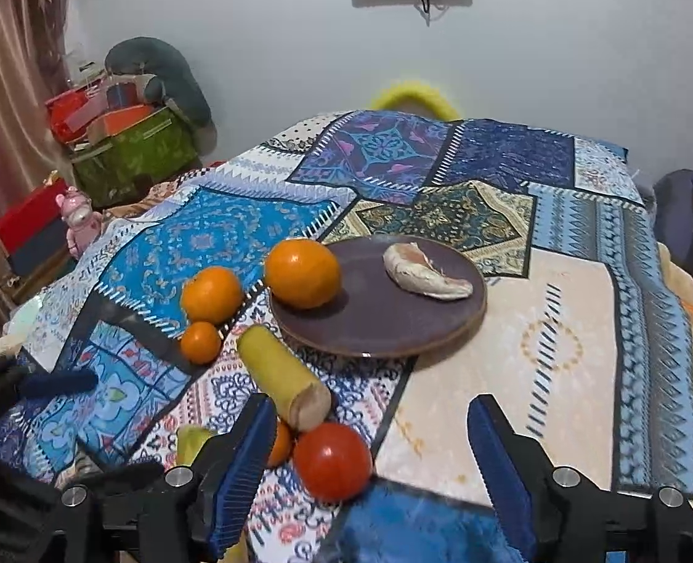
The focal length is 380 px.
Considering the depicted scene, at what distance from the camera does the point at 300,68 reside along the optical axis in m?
1.312

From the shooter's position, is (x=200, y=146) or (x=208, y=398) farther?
(x=200, y=146)

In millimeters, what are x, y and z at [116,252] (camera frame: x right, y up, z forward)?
(-297, 42, 426)

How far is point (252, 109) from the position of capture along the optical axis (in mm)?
1483

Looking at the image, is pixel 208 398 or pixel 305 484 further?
pixel 208 398

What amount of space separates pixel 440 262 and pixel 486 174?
0.197 meters

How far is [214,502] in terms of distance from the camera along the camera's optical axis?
0.068 m

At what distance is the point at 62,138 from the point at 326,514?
179.8 cm

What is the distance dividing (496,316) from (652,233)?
0.979ft

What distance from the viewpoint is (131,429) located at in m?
0.264

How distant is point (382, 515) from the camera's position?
19.9 cm

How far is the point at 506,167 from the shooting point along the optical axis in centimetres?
49.3

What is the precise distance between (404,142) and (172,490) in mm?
616

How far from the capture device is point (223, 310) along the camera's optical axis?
34.0cm

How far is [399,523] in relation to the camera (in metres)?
0.194

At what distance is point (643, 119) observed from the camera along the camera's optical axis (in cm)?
96.4

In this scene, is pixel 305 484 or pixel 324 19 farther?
pixel 324 19

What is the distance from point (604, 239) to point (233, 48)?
1517 mm

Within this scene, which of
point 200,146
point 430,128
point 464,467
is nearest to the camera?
point 464,467

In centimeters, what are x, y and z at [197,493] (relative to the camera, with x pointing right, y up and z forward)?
(-3.4, -4.6, 7.0)

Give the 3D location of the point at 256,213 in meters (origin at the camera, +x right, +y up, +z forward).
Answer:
(-0.125, 0.095, 0.515)

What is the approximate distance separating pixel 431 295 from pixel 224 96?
153.4 centimetres

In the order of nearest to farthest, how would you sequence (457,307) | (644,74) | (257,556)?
(257,556) < (457,307) < (644,74)
